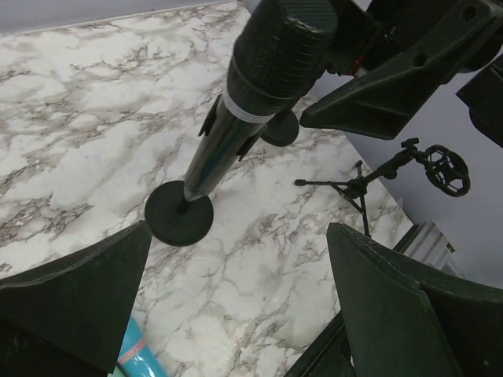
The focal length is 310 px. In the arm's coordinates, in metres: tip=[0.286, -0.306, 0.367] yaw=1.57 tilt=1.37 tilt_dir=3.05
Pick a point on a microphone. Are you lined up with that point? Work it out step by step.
Microphone: at (284, 43)
Where the gripper would land if lowered straight down: (150, 309)
Offset right in the image ≈ 0.000 m
Offset up in the image ≈ 0.073 m
Image right, in the arm's axes = (cos(yaw), sin(yaw)) = (cos(1.57), sin(1.57)) = (0.001, 1.000)
Image up, in the arm's axes = (-sin(yaw), cos(yaw)) = (-1.000, 0.001)
Move = offset right × image right + offset up × image up = 0.000 × (0.001, 1.000) + 0.073 × (-1.000, 0.001) = (-0.073, 0.000) m
Target = tip + move = (0.286, -0.306) + (-0.073, 0.000) = (0.213, -0.306) m
Distance to move = √((-0.073)² + 0.000²) = 0.073 m
Lined up (within 0.02 m)? 0.073 ≥ 0.02, so no
